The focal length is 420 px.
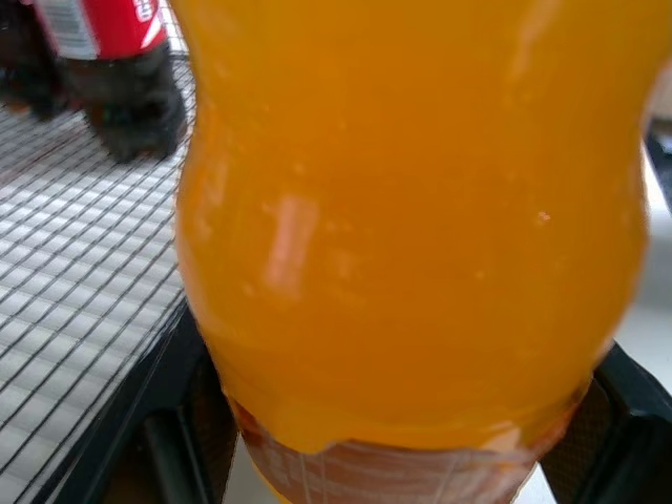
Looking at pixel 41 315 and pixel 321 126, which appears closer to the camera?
pixel 321 126

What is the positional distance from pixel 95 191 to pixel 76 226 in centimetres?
3.2

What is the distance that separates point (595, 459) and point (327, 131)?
2.54 inches

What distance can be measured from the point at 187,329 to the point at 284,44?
4.7 cm

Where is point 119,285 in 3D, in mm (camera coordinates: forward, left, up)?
(201, 106, -15)

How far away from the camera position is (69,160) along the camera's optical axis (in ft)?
0.902

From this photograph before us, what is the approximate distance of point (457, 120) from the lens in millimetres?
45

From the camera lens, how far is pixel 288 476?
65 mm

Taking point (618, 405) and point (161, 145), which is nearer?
point (618, 405)

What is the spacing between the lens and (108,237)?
0.223m

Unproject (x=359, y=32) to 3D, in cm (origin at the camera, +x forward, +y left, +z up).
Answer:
(4.2, -0.2, 2.2)

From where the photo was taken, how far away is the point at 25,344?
6.92 inches

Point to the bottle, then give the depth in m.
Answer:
(420, 210), 0.048 m

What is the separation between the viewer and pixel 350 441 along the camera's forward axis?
5.5 cm

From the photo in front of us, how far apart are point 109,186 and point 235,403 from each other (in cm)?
23.7

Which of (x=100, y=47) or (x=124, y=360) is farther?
(x=100, y=47)

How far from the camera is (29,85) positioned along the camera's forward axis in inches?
12.14

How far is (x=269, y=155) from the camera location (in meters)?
0.050
